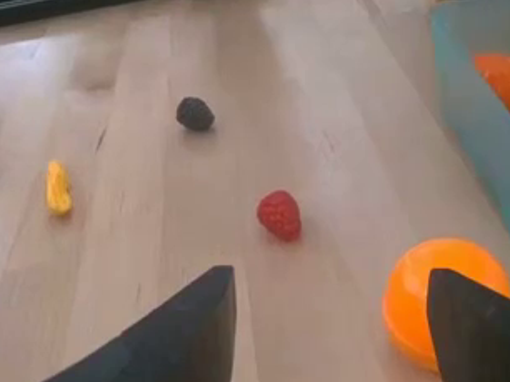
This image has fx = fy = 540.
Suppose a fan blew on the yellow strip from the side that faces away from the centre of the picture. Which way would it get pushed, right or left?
right
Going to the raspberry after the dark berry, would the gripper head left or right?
right
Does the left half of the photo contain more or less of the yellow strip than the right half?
more
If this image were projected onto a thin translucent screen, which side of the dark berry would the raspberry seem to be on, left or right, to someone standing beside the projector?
right
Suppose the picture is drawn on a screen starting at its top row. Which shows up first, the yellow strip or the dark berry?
the dark berry
